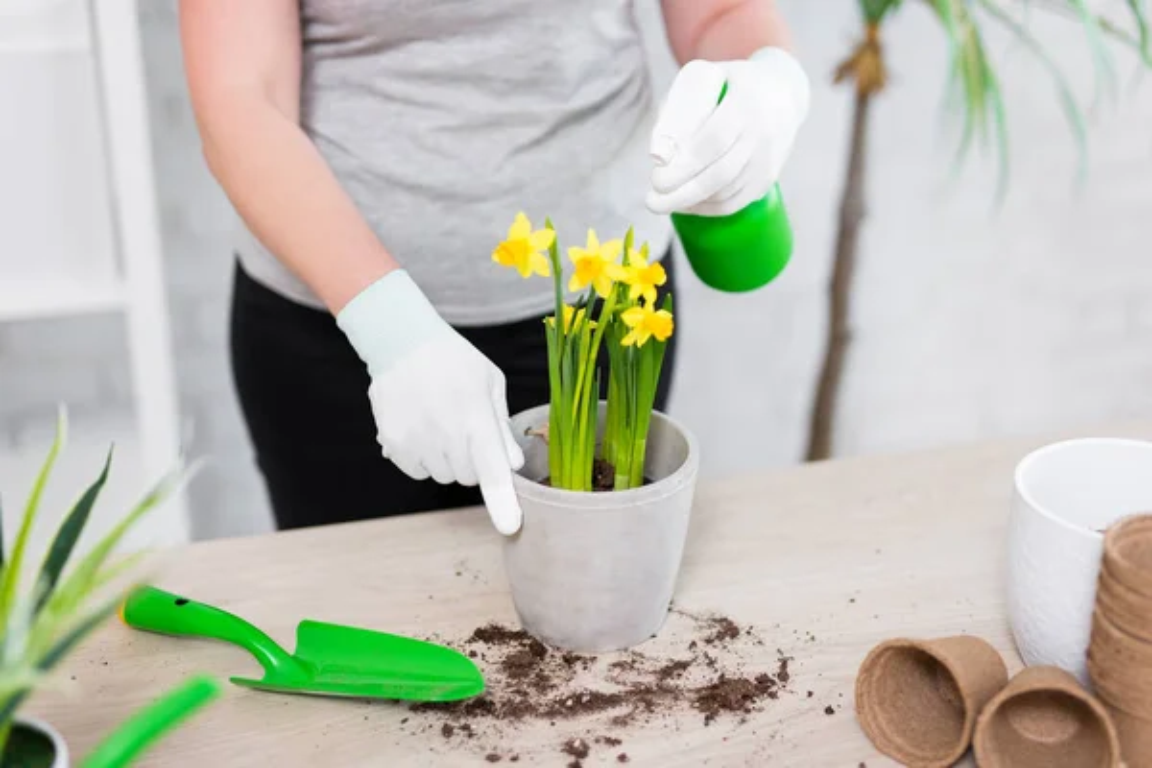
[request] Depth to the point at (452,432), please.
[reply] The point at (452,432) sits about 1.33 m away.
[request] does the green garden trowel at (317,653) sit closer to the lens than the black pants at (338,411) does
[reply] yes
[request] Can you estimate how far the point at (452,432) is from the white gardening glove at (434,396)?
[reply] roughly 0.03 m
